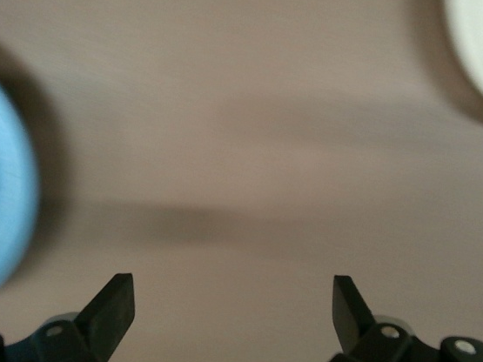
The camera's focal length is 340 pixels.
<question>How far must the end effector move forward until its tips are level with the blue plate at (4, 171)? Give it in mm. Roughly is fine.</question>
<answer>54</answer>
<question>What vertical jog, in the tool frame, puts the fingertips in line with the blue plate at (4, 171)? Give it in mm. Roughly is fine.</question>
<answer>54 up</answer>
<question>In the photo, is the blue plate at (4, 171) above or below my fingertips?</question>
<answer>above</answer>
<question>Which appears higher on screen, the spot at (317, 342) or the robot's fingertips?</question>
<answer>the robot's fingertips</answer>
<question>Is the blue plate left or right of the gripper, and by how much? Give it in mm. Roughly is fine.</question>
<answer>149 to the left</answer>
